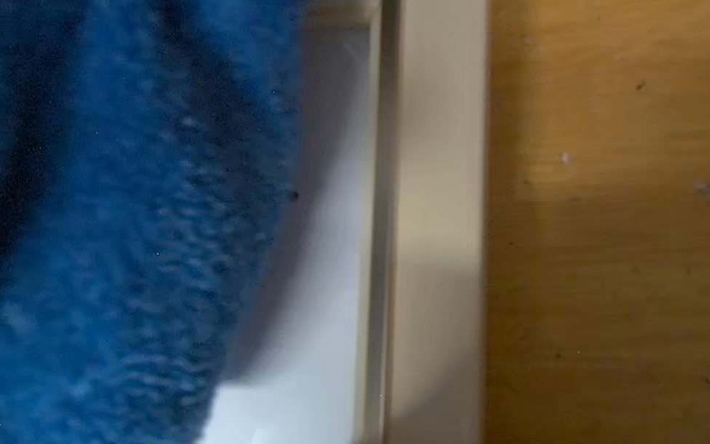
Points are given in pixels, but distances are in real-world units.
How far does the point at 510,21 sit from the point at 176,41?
2.76 inches

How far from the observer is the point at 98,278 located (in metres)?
0.068

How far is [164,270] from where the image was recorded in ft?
0.236

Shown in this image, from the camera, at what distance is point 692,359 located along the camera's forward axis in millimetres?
90

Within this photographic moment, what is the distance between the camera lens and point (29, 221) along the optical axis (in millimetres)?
67

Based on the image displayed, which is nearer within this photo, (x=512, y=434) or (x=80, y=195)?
(x=80, y=195)

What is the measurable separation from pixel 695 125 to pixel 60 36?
111 millimetres

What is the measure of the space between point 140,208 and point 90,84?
1.7cm

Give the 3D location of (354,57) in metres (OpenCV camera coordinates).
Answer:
(0.000, -0.033, 0.106)

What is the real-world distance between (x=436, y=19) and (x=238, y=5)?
39 mm

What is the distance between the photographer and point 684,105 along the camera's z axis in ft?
0.312

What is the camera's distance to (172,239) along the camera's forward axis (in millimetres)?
72

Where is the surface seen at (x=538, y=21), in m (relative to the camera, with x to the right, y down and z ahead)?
(0.040, -0.041, 0.104)

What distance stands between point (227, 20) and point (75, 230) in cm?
3.7

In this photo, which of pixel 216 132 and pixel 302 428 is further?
pixel 302 428

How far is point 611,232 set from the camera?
0.315ft

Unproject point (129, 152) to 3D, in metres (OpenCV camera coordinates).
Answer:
(-0.031, -0.009, 0.070)

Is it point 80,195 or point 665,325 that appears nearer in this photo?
point 80,195

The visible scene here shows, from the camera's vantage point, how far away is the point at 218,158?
75mm

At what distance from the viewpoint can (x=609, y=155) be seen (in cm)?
9.8
